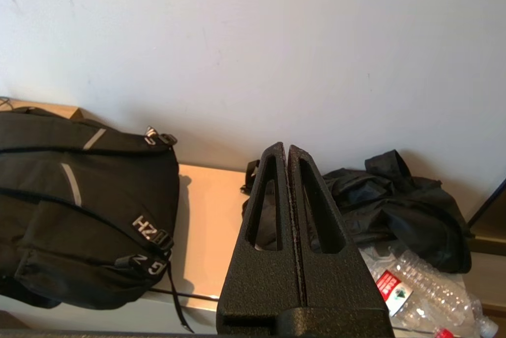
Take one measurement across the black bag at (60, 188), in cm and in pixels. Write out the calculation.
Real span: about 31.0 cm
Edges: (57, 304), (63, 118)
Span in pixels = sqrt((63 - 57)^2 + (304 - 118)^2) = 186 px
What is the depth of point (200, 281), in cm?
61.8
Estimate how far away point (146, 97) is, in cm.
69.6
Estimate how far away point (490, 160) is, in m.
0.698
